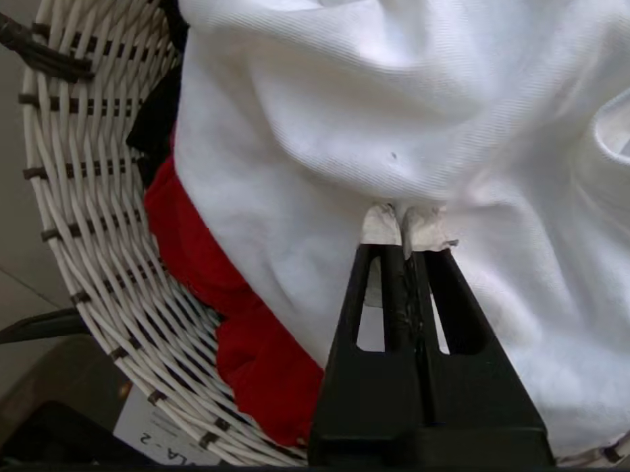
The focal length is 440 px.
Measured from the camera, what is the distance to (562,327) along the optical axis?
13.6cm

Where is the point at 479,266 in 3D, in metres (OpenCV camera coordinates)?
(0.052, 0.009, 0.136)

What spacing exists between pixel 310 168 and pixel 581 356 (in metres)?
0.104

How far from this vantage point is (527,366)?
5.31 inches

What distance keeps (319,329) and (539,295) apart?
7.3 centimetres

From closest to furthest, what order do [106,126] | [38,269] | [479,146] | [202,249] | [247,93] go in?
[479,146] < [247,93] < [202,249] < [106,126] < [38,269]

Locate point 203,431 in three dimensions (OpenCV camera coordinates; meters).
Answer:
(-0.069, 0.123, 0.289)

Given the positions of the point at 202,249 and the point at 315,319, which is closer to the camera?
the point at 315,319

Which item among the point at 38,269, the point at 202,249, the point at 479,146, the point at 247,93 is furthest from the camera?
the point at 38,269

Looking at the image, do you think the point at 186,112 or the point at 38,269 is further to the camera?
the point at 38,269

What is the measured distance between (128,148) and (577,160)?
27.7cm

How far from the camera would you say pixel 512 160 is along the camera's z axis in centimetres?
12.7

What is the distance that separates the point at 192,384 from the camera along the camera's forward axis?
0.304 meters

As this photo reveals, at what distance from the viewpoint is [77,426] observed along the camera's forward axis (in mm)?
450

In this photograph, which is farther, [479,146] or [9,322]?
[9,322]

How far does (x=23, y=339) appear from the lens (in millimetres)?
450

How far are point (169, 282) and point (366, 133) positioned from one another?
0.257 metres

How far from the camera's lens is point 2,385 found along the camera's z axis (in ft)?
1.502

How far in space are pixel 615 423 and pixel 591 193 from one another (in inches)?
2.83

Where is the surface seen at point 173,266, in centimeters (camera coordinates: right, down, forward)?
(-9.4, 2.0, 31.1)

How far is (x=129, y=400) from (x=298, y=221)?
0.343 meters

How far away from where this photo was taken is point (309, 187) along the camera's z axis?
0.142 metres

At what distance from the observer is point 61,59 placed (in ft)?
0.828
